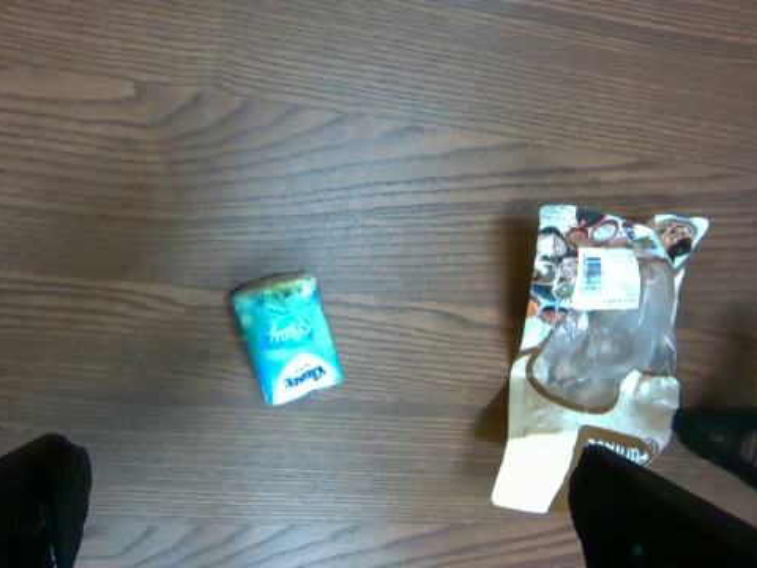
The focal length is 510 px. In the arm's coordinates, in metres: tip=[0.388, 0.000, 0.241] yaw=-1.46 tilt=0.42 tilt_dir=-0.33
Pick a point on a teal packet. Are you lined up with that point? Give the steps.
Teal packet: pixel (279, 310)
Spot straight below the gripper: (256, 315)
Error right in the image ≈ 0.013 m
Error up in the image ≈ 0.004 m
Image right, in the arm's axes = (cos(yaw), sin(yaw)) = (cos(-1.46), sin(-1.46)) = (0.111, -0.994)
Image up, in the arm's axes = (-sin(yaw), cos(yaw)) = (0.994, 0.111)
Move = error right × image right + error up × image up = 0.013 × (0.111, -0.994) + 0.004 × (0.994, 0.111) = (0.005, -0.012) m
New position = tip + move = (0.388, 0.000) + (0.005, -0.012) = (0.393, -0.012) m
Length of the move = √(0.005² + (-0.012)²) = 0.013 m
Lined up (within 0.02 m)? 0.013 < 0.02, so yes
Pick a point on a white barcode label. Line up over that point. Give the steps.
White barcode label: pixel (609, 283)
Spot straight below the gripper: (256, 315)
Error right in the image ≈ 0.219 m
Error up in the image ≈ 0.020 m
Image right, in the arm's axes = (cos(yaw), sin(yaw)) = (cos(-1.46), sin(-1.46)) = (0.111, -0.994)
Image up, in the arm's axes = (-sin(yaw), cos(yaw)) = (0.994, 0.111)
Move = error right × image right + error up × image up = 0.219 × (0.111, -0.994) + 0.020 × (0.994, 0.111) = (0.044, -0.215) m
New position = tip + move = (0.388, 0.000) + (0.044, -0.215) = (0.432, -0.215) m
Length of the move = √(0.044² + (-0.215)²) = 0.219 m
Lined up before the move (within 0.02 m)? 0.219 ≥ 0.02, so no
